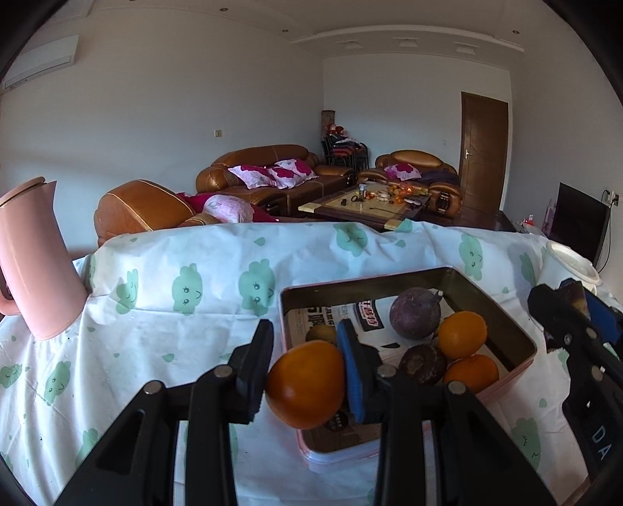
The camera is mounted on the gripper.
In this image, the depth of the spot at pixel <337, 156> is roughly 373.7 centimeters.
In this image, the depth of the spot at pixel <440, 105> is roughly 288.7 centimeters.
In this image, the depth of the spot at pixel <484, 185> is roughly 312.7 centimeters.
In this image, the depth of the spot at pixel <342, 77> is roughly 347.0 centimeters.
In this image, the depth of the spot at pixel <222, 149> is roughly 252.1 centimeters.
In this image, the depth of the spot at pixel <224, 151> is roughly 255.9 centimeters.
